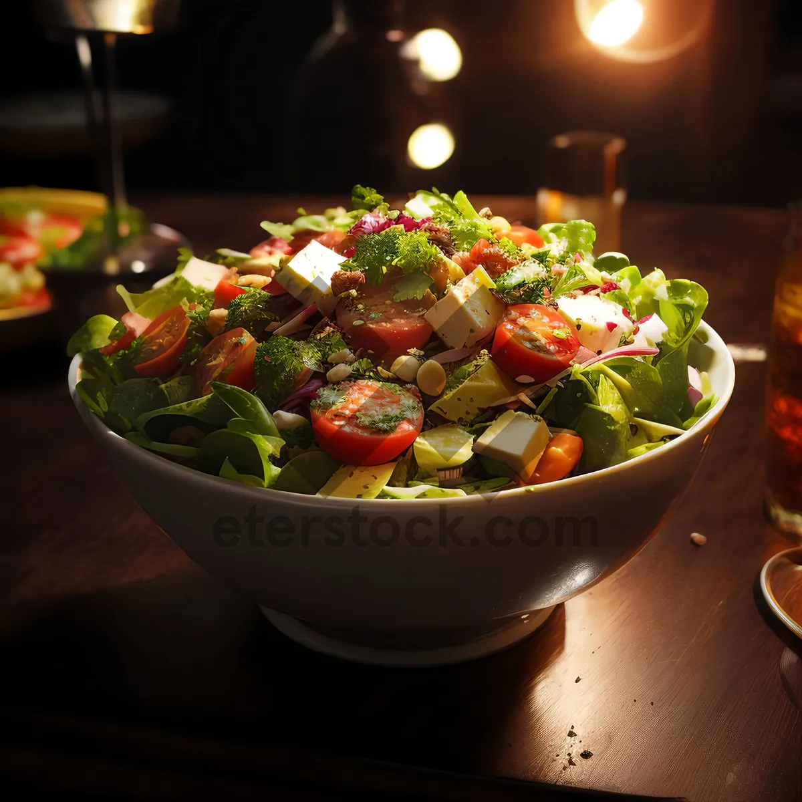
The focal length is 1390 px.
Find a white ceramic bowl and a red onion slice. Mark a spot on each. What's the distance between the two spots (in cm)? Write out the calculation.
White ceramic bowl: pixel (396, 554), depth ≈ 44.3 cm
Red onion slice: pixel (621, 353), depth ≈ 51.3 cm
Gap in the image plane ≈ 10.6 cm
Depth gap = 51.3 − 44.3 = 7.0 cm
Distance = √(gap in the image plane² + depth gap²) = √(10.6² + 7.0²) = 12.7 cm
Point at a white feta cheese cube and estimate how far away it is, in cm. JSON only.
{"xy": [466, 310], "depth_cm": 49.4}
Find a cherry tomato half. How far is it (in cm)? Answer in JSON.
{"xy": [367, 421], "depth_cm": 46.3}
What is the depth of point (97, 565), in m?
0.56
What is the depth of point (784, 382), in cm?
57.5
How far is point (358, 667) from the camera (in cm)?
49.9
